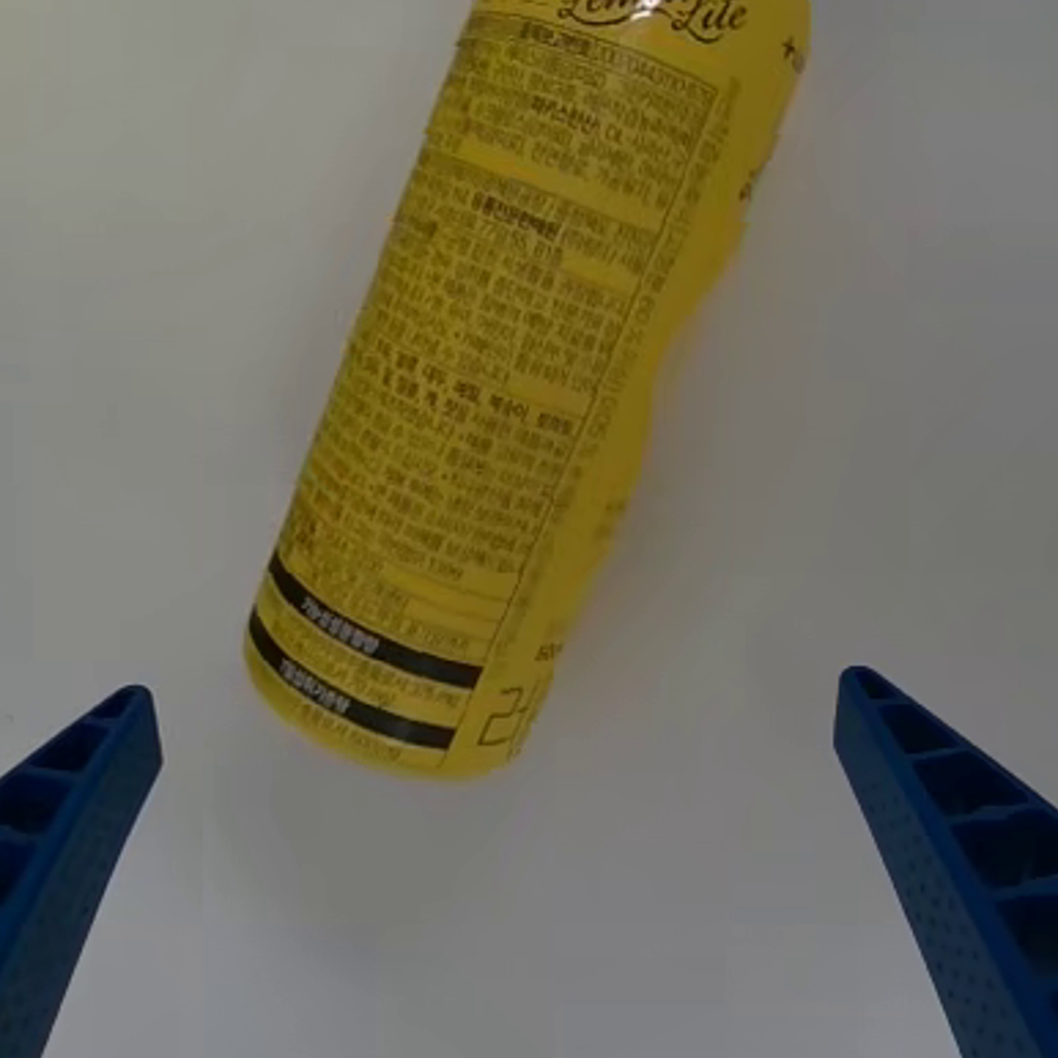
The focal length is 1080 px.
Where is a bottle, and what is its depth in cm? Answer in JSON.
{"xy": [612, 102], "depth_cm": 17.8}
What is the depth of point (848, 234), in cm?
22.4
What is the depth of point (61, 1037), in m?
0.304
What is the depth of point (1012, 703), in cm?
21.5
